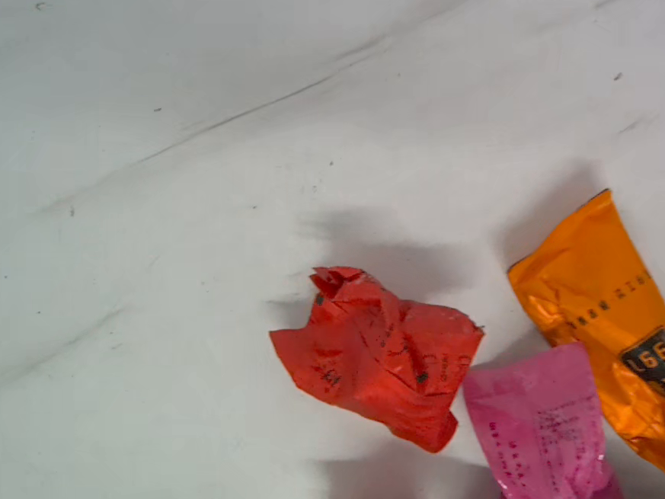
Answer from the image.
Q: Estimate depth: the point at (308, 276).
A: 21.8 centimeters
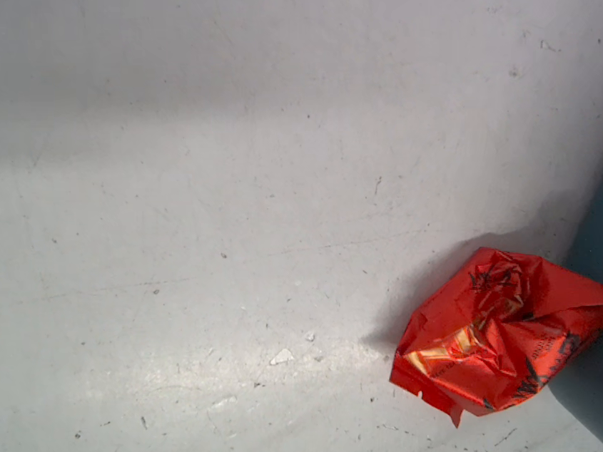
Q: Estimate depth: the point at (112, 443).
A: 18.4 centimeters
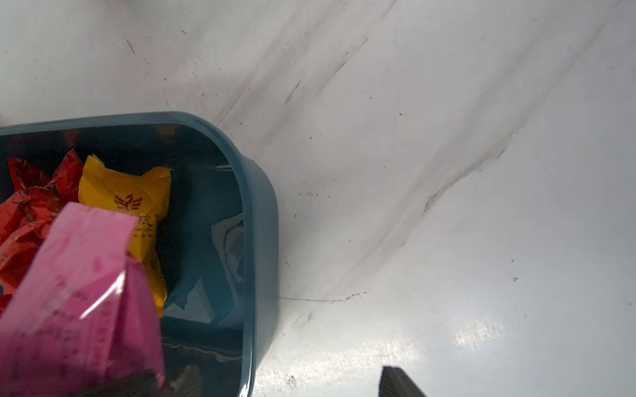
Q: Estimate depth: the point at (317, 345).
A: 18.5 centimeters
